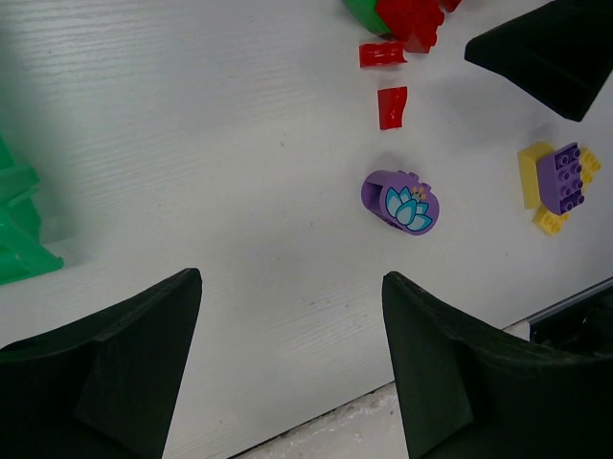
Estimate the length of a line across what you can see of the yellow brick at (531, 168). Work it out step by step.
Physical size ≈ 5.7 cm
Edge pixels: (524, 198), (539, 142)
Apparent size = √((539 - 524)² + (198 - 142)²) = 58 px
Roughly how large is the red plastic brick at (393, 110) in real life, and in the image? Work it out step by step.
Physical size ≈ 3.1 cm
Edge pixels: (392, 88), (395, 127)
Apparent size = √((395 - 392)² + (127 - 88)²) = 39 px
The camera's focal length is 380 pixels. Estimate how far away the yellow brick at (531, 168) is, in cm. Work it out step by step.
Distance from the camera = focal length × physical size / apparent size = 380 × 5.7 / 58 = 37.3 cm
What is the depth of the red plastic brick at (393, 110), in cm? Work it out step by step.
Distance from the camera = focal length × physical size / apparent size = 380 × 3.1 / 39 = 30.2 cm
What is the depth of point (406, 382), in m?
0.113
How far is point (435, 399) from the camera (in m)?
0.089
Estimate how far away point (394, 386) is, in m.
0.390
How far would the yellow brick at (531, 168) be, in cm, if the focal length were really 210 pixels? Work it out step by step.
Distance from the camera = focal length × physical size / apparent size = 210 × 5.7 / 58 = 20.6 cm
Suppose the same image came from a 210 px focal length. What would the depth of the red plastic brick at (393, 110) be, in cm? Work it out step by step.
Distance from the camera = focal length × physical size / apparent size = 210 × 3.1 / 39 = 16.7 cm
